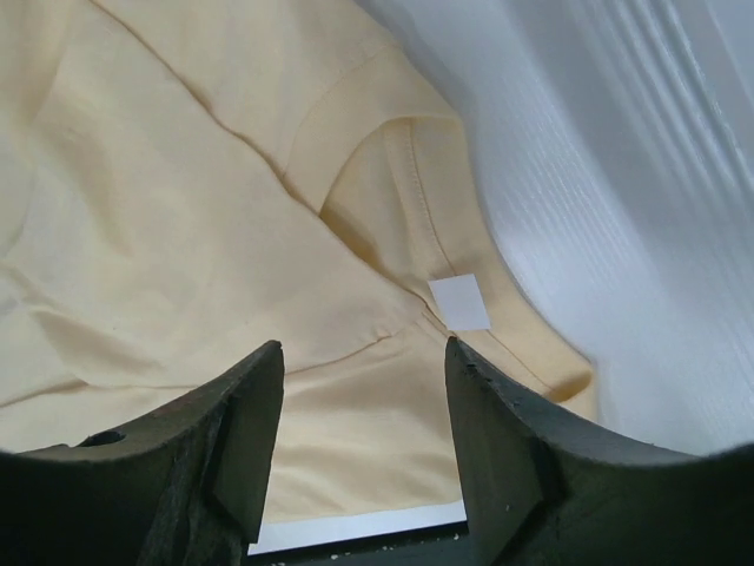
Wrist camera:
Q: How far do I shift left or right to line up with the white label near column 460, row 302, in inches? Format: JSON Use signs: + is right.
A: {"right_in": 1.6}
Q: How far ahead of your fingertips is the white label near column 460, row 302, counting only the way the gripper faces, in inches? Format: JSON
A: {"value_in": 1.8}
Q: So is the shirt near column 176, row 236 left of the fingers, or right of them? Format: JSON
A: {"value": "left"}
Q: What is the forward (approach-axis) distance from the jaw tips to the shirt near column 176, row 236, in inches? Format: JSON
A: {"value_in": 3.7}
